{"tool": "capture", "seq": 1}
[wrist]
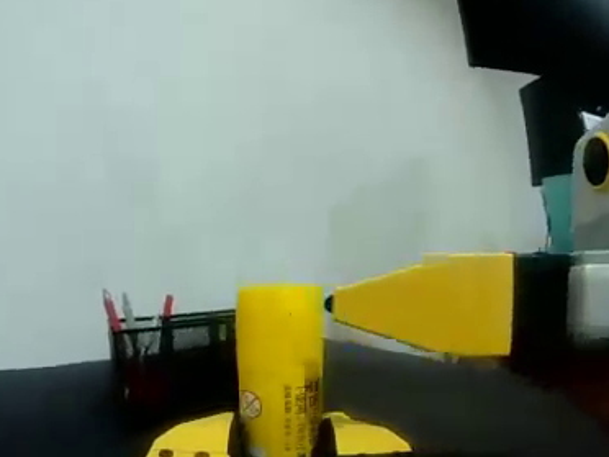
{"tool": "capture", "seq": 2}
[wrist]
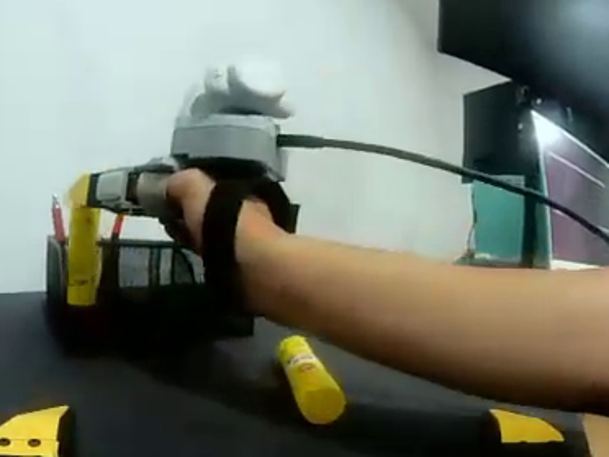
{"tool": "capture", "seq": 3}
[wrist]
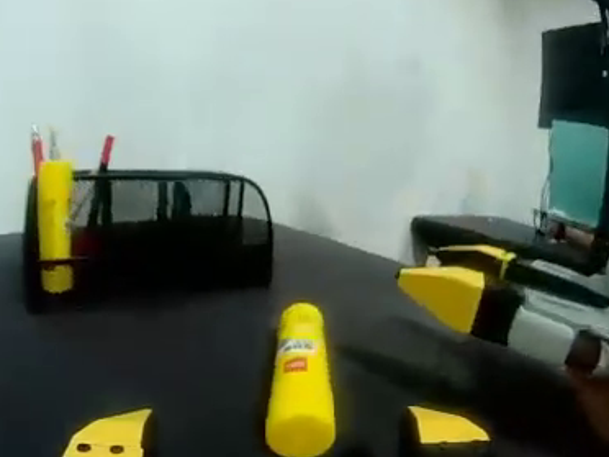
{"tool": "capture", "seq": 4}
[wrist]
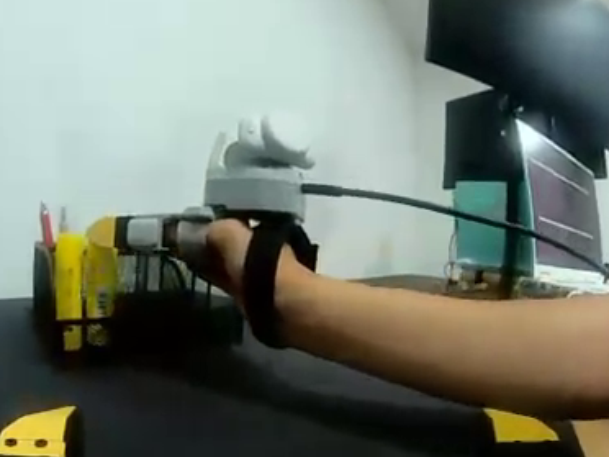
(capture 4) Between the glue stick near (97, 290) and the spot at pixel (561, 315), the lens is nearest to the spot at pixel (561, 315).
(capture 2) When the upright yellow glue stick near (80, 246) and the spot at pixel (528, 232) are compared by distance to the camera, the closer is the upright yellow glue stick near (80, 246).
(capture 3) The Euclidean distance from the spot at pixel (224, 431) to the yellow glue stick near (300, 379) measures 0.043 metres.
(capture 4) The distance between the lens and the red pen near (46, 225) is 0.275 metres.
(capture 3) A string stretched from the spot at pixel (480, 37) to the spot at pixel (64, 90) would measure 1.626 metres.
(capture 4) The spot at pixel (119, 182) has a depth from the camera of 0.571 metres.
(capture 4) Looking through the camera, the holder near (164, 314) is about 0.351 metres away.
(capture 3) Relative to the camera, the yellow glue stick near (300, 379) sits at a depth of 0.145 metres.
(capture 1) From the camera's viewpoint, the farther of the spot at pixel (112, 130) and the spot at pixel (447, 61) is the spot at pixel (447, 61).
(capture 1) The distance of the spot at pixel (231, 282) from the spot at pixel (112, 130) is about 0.389 metres.
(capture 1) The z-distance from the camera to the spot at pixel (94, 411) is 0.303 metres.
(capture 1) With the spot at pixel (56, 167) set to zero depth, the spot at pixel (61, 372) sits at -0.068 metres.
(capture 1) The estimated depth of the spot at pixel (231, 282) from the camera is 0.697 metres.
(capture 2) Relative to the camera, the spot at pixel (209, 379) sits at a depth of 0.249 metres.
